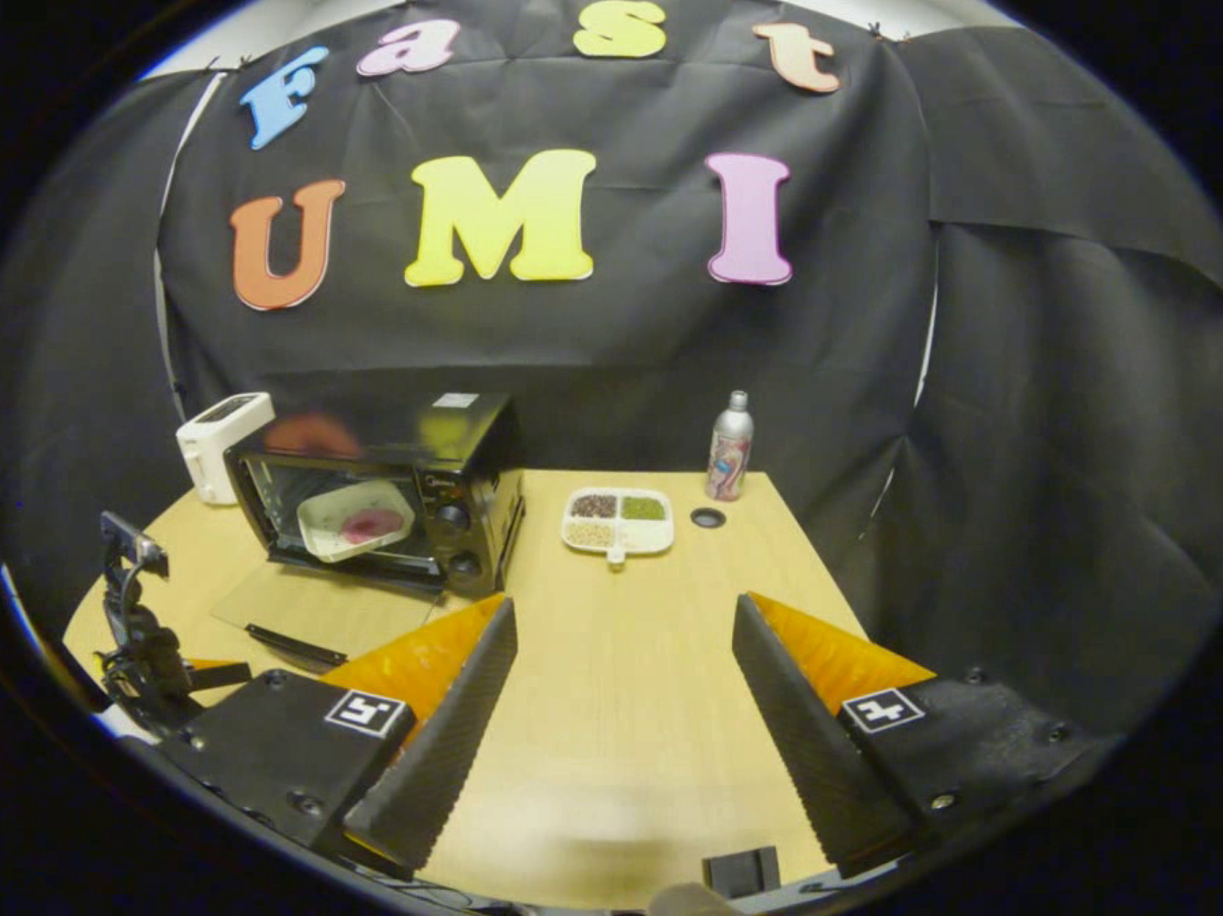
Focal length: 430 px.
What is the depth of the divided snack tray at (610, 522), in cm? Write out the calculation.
True size ~ 15.6 cm
Opposite edges: (562, 523), (672, 528)
Size in pixels = sqrt((672 - 562)**2 + (528 - 523)**2) = 110 px
Distance = focal length * true size / size in pixels = 430 * 15.6 / 110 = 61.0 cm
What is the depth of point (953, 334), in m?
0.650
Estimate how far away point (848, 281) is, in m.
0.706
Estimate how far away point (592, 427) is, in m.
0.808
